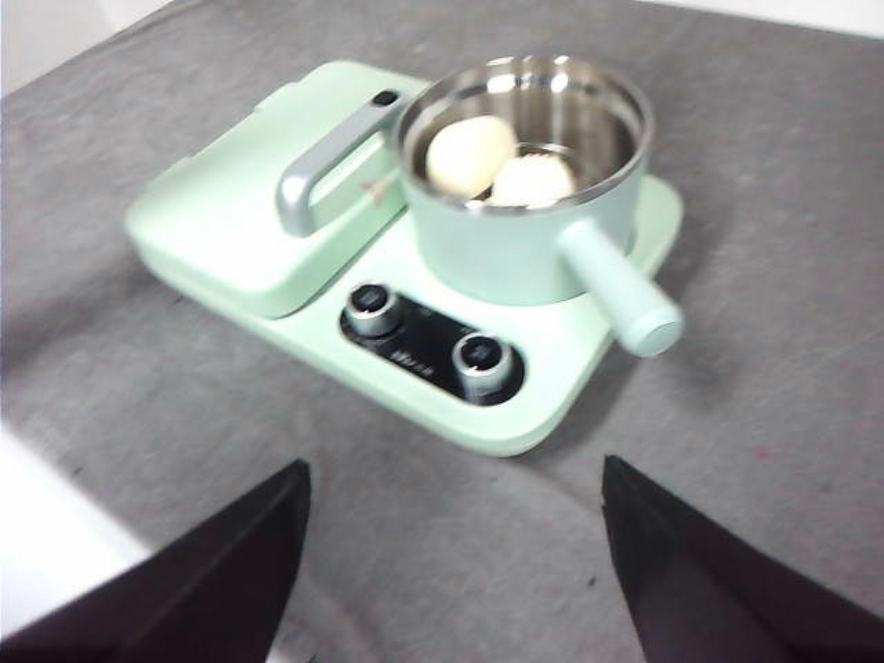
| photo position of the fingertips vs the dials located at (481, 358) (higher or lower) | lower |
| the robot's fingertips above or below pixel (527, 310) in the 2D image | below |
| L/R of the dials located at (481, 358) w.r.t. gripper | right |
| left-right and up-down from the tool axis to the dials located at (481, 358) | 0.6 inches to the right; 2.9 inches down |
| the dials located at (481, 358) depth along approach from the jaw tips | 8.9 inches |
